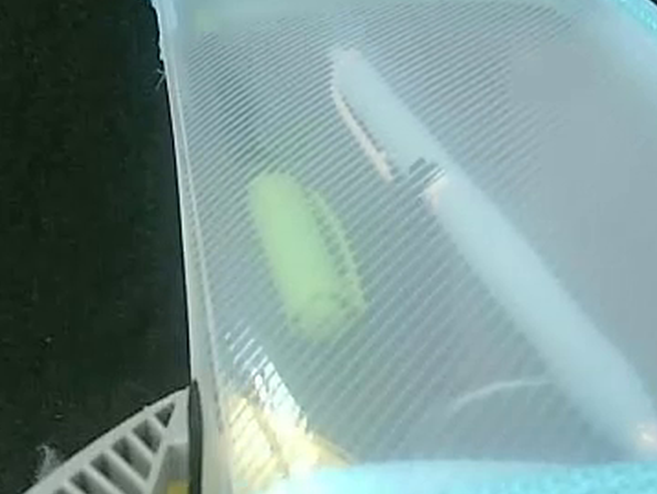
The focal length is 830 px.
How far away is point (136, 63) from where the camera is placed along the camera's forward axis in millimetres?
255

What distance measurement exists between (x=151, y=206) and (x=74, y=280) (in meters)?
0.030

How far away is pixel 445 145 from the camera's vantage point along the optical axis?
204mm

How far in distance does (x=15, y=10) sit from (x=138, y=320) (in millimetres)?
107

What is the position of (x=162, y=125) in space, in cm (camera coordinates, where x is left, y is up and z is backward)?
(4.9, 3.6, -24.8)

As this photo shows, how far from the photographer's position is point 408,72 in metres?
0.222

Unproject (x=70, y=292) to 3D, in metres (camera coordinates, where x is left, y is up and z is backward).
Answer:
(0.071, -0.013, -0.226)

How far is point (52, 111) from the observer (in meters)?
0.246

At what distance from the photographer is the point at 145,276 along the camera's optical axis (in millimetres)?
230

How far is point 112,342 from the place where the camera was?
222mm

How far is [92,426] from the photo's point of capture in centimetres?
21.2

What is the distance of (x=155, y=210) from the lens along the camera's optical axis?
9.36 inches

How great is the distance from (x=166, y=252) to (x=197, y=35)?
61 millimetres

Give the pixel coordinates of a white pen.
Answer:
[490,235]

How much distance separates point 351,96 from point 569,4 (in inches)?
3.03
